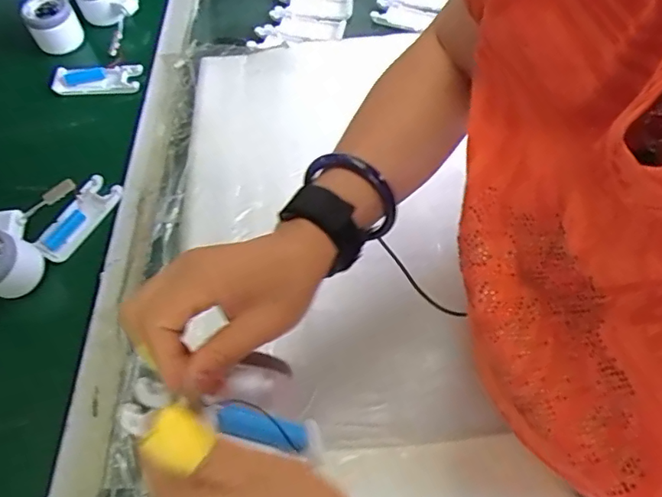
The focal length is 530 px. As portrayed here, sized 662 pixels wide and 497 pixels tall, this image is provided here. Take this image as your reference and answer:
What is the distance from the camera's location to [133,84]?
65.9 centimetres

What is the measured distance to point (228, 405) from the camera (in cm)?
28.5

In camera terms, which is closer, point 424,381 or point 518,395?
point 518,395

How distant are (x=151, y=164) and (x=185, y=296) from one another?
369mm

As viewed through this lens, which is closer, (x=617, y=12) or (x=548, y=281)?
(x=617, y=12)

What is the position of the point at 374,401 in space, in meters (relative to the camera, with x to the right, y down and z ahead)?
(0.039, 0.139, 0.479)

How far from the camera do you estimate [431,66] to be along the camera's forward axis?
37.7 centimetres

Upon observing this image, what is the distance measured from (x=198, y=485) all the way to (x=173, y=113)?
0.50 meters

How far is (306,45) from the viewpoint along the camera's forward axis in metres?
0.69

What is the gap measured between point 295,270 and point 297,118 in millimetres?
364

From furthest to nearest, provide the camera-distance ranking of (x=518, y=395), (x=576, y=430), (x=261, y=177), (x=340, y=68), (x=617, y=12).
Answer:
(x=340, y=68) > (x=261, y=177) > (x=518, y=395) > (x=576, y=430) > (x=617, y=12)

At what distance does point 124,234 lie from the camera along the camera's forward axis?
560 mm

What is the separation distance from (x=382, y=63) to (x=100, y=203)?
0.38m

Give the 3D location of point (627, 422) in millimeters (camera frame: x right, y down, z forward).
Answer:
(125, 73, 223)

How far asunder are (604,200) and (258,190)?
0.42 m

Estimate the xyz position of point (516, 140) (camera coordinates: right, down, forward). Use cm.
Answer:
(9.7, -5.6, 27.6)

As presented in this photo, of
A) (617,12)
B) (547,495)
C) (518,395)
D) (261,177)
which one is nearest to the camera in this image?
(617,12)

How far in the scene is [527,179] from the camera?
274mm

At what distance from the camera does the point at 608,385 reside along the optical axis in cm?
23.0

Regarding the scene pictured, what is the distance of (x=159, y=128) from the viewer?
0.63 meters

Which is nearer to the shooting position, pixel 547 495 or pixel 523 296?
pixel 523 296

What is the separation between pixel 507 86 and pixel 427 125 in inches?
4.09

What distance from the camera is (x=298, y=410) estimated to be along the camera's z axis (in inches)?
18.52
